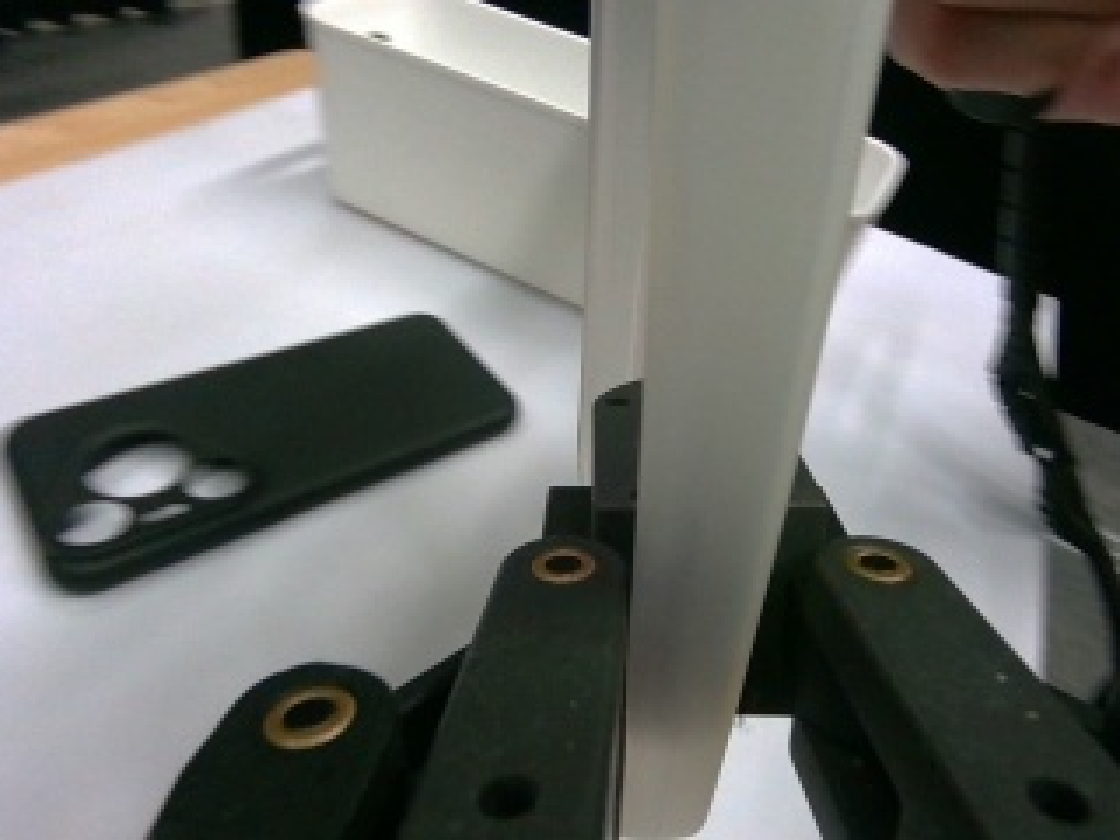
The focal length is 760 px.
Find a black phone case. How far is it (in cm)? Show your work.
Pixel: (246, 449)
Opposite edges: (29, 517), (474, 358)
Size in pixels = √((474 − 29)² + (517 − 358)²) = 473 px
True size ≈ 15.9 cm
Depth = focal length × true size / size in pixels = 760 × 15.9 / 473 = 25.5 cm
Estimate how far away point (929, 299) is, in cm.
45.6
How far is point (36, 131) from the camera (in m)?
0.451
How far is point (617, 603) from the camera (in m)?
0.070
